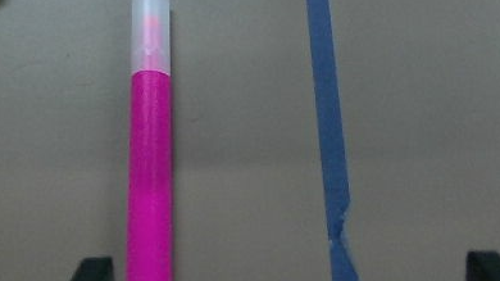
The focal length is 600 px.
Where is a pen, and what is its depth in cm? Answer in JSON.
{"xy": [150, 143], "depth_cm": 22.5}
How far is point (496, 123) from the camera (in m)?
0.244
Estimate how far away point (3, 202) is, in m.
0.225
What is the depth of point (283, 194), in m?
0.231
